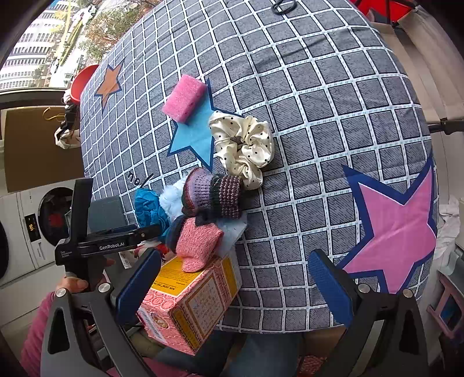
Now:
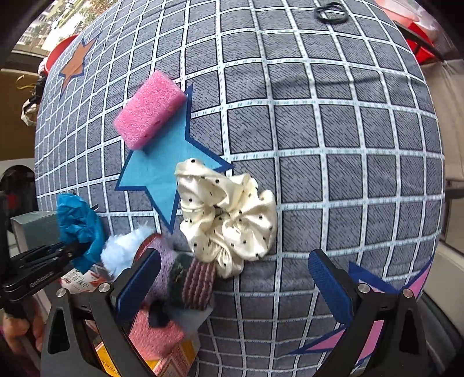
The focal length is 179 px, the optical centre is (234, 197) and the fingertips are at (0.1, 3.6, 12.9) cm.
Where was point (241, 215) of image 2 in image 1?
[249, 135]
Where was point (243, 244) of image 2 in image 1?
[255, 154]
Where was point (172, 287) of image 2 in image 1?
[212, 193]
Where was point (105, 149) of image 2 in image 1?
[156, 132]
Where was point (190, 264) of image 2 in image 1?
[224, 176]
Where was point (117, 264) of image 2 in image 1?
[172, 199]
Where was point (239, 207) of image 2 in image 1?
[247, 131]
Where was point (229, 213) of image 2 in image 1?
[244, 141]
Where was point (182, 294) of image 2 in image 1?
[219, 194]
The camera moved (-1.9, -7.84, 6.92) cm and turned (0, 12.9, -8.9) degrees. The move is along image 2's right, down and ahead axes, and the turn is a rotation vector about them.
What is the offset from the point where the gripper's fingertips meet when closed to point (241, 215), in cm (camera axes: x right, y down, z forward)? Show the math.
Match in image 1: (249, 135)
Lens distortion: small
Corrected for the turn = (249, 135) rotated by (0, -12.9, 8.9) degrees = (218, 135)
Parallax in y = 135 - 215 = -80 px
Pixels from centre = 135 - 197 = -62 px
Depth = (focal length * move down - pixels from centre * move ahead) / parallax = (179 * (-7.84) - (-62) * 6.92) / (-80) = (-1403.36 - (-429.04)) / (-80) = -974.32 / (-80) = 12.2 cm
Right of the camera = (x - centre x) * depth / focal length = (241 - 234) * 12.2 / 179 = 0.5 cm
Down from the camera = (y - centre y) * depth / focal length = (215 - 197) * 12.2 / 179 = 1.2 cm
From the fingertips = (right, down, depth) - fingertips = (0.5, 1.2, 12.2) - (0.1, 3.6, 12.9) = (0.4, -2.4, -0.7) cm
Would the fingertips close on that exact spot? no
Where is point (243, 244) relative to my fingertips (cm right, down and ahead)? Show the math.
Match in image 1: (255, 154)
Lens distortion: small
Corrected for the turn = (255, 154) rotated by (0, -12.9, 8.9) degrees = (221, 155)
Parallax in y = 155 - 244 = -89 px
Pixels from centre = 155 - 197 = -42 px
Depth = (focal length * move down - pixels from centre * move ahead) / parallax = (179 * (-7.84) - (-42) * 6.92) / (-89) = (-1403.36 - (-290.64)) / (-89) = -1112.72 / (-89) = 12.5 cm
Right of the camera = (x - centre x) * depth / focal length = (243 - 234) * 12.5 / 179 = 0.6 cm
Down from the camera = (y - centre y) * depth / focal length = (244 - 197) * 12.5 / 179 = 3.3 cm
From the fingertips = (right, down, depth) - fingertips = (0.6, 3.3, 12.5) - (0.1, 3.6, 12.9) = (0.5, -0.3, -0.4) cm
Would the fingertips close on that exact spot? yes
